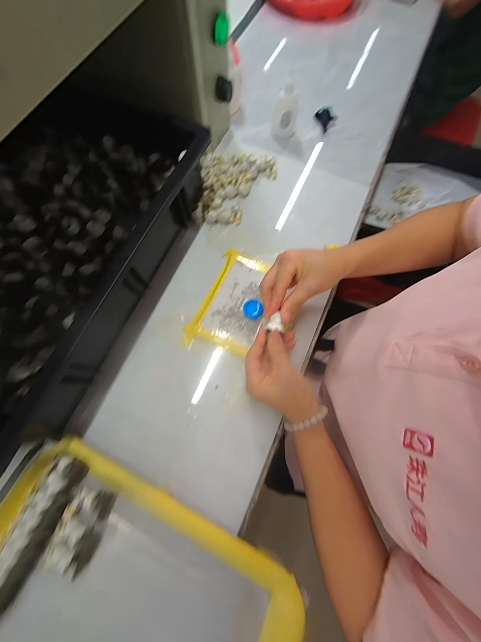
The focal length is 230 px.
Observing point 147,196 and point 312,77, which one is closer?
point 147,196

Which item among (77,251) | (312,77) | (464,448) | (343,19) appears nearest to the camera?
(464,448)

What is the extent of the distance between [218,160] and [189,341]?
1.108 feet

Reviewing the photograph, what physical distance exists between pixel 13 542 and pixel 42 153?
0.521 metres

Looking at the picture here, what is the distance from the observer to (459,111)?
3.268ft

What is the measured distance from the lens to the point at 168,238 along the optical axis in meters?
0.365

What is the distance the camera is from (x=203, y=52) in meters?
0.323

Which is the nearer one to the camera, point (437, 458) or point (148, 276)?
point (437, 458)

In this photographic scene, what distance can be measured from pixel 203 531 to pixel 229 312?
0.860 ft

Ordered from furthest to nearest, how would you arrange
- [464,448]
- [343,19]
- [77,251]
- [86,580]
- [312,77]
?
[343,19] > [312,77] > [77,251] > [86,580] > [464,448]

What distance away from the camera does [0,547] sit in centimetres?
24.5

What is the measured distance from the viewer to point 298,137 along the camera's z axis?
44.8 centimetres

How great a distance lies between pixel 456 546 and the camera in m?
0.141

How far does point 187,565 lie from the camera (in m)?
0.256

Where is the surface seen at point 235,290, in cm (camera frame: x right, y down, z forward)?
(-0.8, -4.6, 35.4)

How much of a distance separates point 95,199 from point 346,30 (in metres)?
0.754

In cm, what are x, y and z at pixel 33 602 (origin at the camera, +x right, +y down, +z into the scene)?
(-21.8, 29.5, 24.1)

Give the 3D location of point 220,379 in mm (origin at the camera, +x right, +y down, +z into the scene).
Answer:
(-28, 81, 317)

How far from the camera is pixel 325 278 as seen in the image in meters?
0.267

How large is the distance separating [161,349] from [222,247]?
18.8cm

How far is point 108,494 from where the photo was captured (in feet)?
0.888

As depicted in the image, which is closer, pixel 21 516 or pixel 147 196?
pixel 21 516

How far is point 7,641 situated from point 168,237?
493mm
